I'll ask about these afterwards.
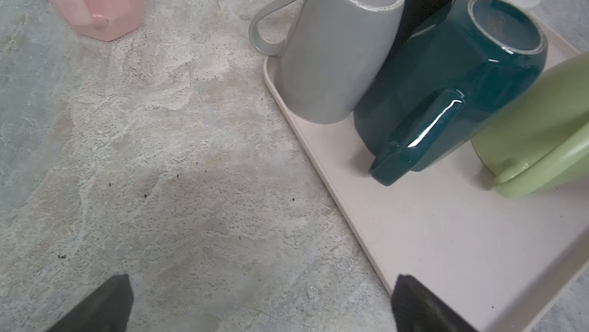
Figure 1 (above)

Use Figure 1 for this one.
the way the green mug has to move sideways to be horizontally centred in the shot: left.
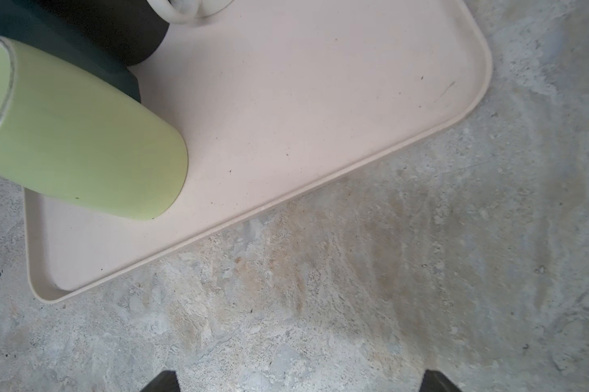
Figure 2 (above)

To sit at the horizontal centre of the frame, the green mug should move right.
